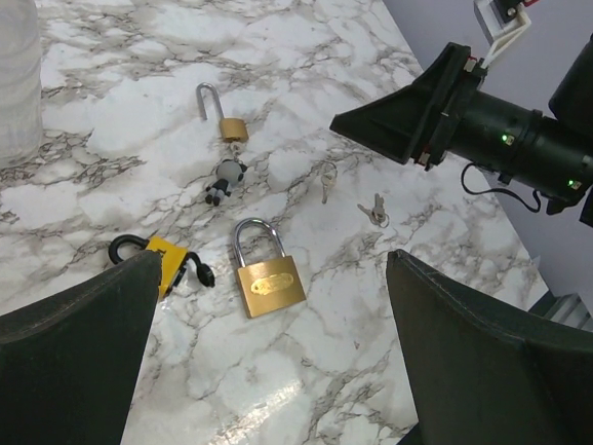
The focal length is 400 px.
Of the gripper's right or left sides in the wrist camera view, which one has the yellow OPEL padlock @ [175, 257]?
Left.
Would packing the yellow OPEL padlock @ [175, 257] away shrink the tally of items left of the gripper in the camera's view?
Yes.
